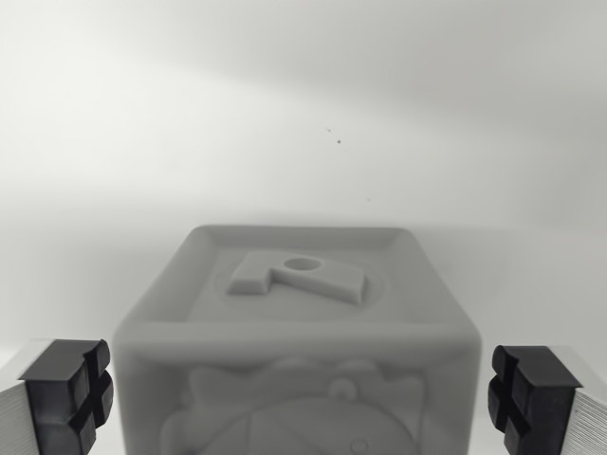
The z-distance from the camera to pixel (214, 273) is 99 millimetres.
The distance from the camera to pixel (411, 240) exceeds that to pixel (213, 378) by 45 millimetres.
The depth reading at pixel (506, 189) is 114 millimetres.
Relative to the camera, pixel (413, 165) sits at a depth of 113 millimetres.
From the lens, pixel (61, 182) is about 116 millimetres away.
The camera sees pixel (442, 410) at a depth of 75 millimetres.
